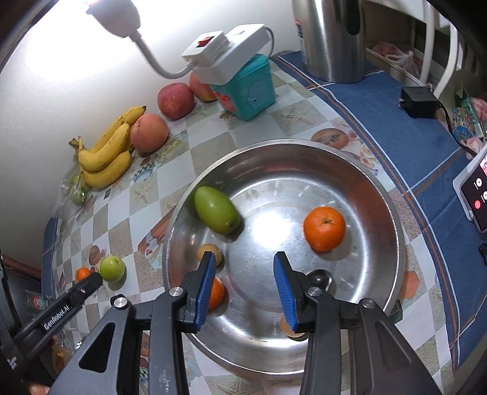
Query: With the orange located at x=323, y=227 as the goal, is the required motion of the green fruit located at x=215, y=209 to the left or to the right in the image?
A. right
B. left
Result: A.
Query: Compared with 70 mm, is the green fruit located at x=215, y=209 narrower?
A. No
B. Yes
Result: B.
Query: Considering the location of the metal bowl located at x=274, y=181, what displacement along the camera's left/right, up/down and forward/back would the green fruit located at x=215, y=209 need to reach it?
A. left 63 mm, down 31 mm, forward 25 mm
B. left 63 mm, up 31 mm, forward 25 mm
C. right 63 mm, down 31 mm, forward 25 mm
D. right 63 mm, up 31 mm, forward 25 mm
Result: D.
